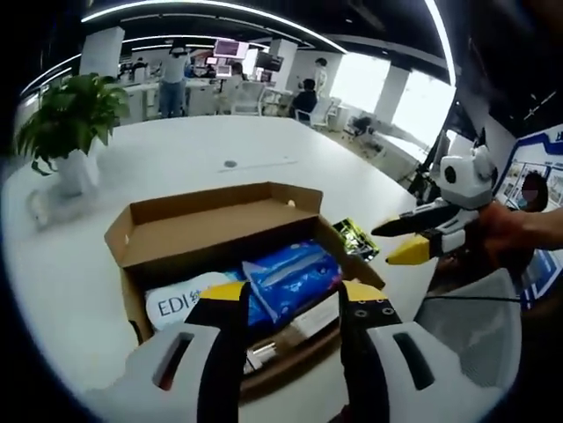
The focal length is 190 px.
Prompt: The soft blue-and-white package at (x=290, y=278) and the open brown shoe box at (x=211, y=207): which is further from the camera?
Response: The open brown shoe box.

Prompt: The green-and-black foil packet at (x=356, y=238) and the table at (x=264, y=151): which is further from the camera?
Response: The table.

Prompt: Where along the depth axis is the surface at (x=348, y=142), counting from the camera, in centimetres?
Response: Approx. 399.5 centimetres.

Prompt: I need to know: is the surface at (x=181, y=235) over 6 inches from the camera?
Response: Yes.

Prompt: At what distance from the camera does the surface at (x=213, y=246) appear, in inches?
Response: Approx. 8.0 inches.

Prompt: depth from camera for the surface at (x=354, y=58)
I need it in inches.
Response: Approx. 160.5 inches.

